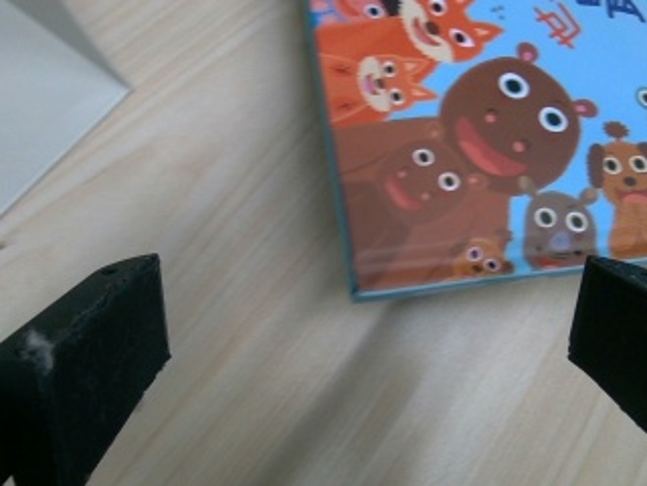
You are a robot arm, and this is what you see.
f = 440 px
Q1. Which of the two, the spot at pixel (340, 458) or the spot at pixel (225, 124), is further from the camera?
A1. The spot at pixel (225, 124)

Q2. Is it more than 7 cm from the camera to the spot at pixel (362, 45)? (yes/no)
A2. Yes

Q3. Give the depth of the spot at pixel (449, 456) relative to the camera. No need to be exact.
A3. About 13 cm

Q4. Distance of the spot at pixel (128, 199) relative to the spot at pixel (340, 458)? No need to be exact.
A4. About 10 cm

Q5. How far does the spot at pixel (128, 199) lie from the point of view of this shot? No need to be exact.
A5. About 14 cm

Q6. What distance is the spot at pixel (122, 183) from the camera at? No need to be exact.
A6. About 14 cm

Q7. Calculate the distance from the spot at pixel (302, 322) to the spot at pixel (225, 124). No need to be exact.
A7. About 7 cm

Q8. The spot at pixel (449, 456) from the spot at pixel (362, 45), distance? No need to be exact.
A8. About 13 cm

